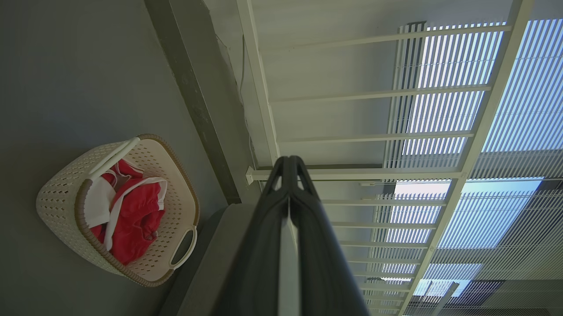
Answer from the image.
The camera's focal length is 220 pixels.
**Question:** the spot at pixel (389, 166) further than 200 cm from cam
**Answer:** No

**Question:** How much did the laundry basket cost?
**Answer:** Can't tell from the photo.

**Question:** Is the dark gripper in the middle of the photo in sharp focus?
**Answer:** No, the gripper looks blurry, especially toward the bottom of the photo.

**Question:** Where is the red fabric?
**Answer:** The red fabric is inside the light-coloured basket with holes in its sides.

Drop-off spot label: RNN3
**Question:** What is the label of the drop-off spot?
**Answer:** RNN3

